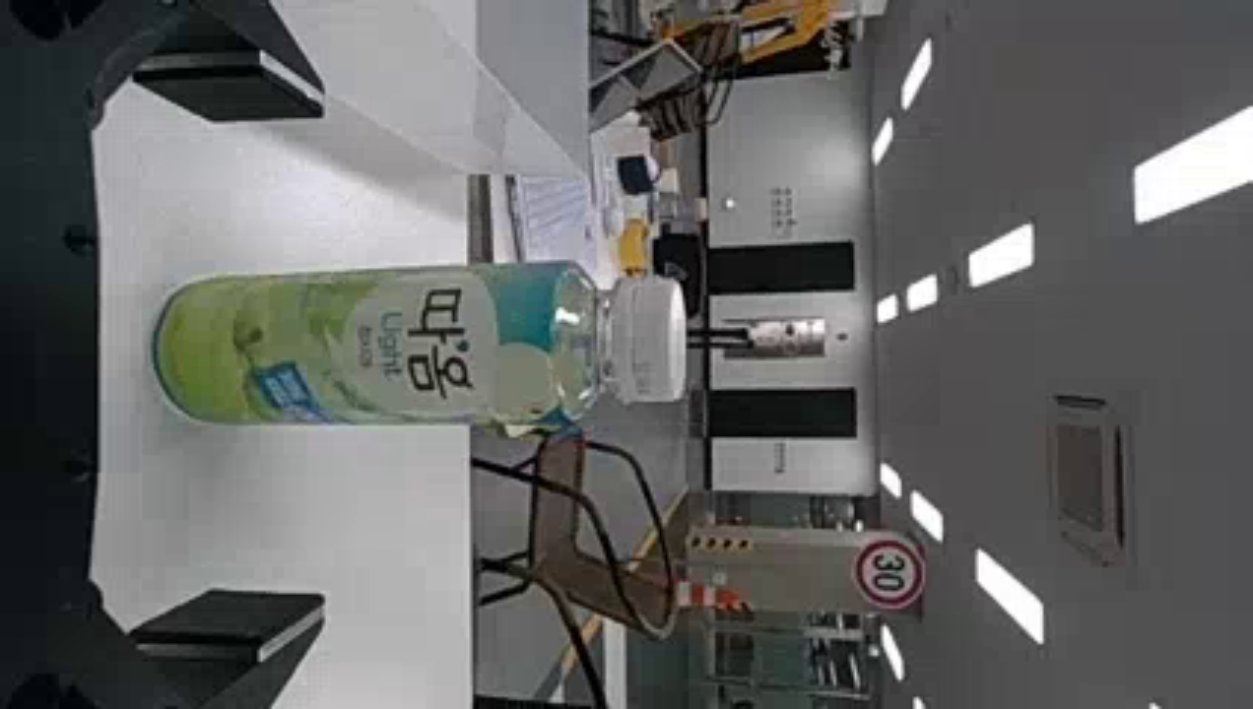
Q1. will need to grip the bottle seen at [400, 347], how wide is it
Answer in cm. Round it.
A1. 5 cm

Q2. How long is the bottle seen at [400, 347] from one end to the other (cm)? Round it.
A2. 18 cm

